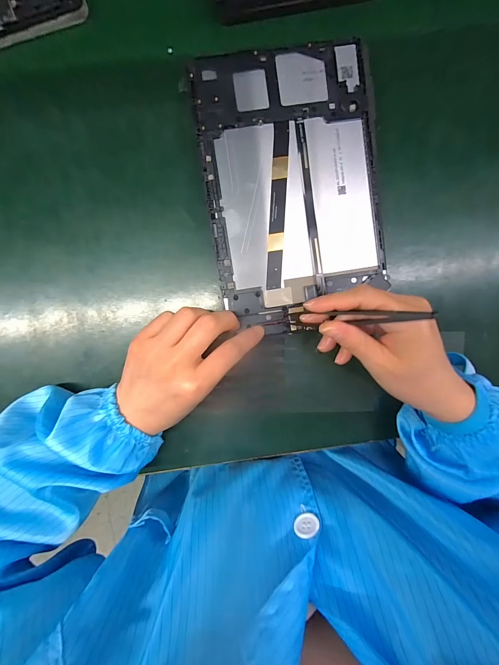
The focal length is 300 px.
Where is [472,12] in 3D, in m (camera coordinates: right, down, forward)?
(0.214, -0.306, 0.284)

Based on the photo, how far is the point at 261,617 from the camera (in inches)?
6.78

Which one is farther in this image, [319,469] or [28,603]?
[319,469]

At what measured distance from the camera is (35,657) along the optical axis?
0.16 m

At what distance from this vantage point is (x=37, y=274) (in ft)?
0.92

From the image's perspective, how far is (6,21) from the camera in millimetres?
258

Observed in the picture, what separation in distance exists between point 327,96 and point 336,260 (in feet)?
0.46

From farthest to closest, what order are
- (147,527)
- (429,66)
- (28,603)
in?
(429,66)
(147,527)
(28,603)

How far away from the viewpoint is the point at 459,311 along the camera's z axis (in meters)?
0.30

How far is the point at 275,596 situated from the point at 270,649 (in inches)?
0.90

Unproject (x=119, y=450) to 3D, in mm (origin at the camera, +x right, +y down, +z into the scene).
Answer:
(-105, 96, 240)

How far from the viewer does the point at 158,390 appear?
228 millimetres

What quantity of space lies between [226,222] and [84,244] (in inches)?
5.46

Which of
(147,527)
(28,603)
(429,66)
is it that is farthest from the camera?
(429,66)

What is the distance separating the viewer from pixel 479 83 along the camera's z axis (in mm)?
291

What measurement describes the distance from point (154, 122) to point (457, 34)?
300 mm

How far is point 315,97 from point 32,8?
25.9 cm

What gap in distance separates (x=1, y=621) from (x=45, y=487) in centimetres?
7.3

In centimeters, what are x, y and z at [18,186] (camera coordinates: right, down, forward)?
(-21.2, -13.4, 27.1)

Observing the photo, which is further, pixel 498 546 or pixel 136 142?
pixel 136 142

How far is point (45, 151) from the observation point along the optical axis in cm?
27.1

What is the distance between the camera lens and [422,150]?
29.1 cm

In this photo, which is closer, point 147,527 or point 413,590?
point 413,590
